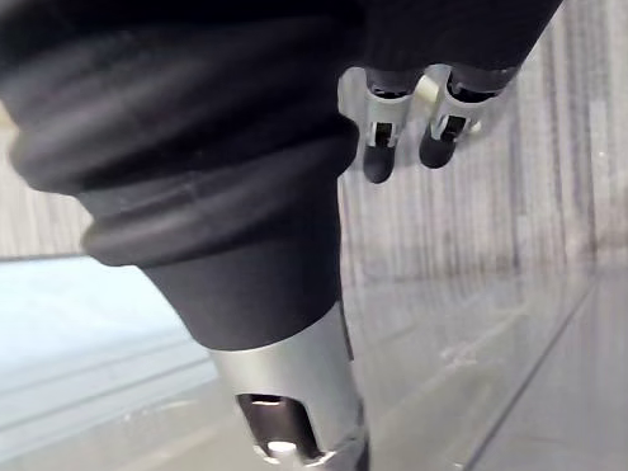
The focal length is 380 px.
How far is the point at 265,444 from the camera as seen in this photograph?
77 mm

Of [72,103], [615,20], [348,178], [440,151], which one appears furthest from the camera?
[348,178]

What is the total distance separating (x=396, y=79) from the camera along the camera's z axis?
125 millimetres

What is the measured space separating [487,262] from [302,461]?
62.4cm

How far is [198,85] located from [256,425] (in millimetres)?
63

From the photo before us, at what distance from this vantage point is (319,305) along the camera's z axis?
0.07 m

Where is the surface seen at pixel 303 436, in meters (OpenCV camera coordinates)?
(-0.002, 0.040, 0.073)

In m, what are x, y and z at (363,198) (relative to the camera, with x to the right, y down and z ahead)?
(0.099, -0.073, 0.776)

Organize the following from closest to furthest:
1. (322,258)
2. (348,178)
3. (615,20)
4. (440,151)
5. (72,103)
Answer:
(72,103) < (322,258) < (440,151) < (615,20) < (348,178)

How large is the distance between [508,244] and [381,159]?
1.663 ft

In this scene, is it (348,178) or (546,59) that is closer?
(546,59)

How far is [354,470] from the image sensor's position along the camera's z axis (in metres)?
0.08

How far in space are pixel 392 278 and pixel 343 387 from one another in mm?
682

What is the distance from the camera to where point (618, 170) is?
0.53m

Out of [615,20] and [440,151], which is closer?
[440,151]

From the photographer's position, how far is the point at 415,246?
27.90 inches

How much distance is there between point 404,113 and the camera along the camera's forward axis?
0.17 meters

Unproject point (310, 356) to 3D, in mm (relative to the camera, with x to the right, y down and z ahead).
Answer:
(-1, 22, 68)

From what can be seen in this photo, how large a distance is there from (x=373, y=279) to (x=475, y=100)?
63.4 cm

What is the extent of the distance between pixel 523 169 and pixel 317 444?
0.63 m

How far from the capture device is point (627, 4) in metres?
0.52

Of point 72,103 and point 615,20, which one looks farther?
point 615,20

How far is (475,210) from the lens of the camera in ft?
2.11
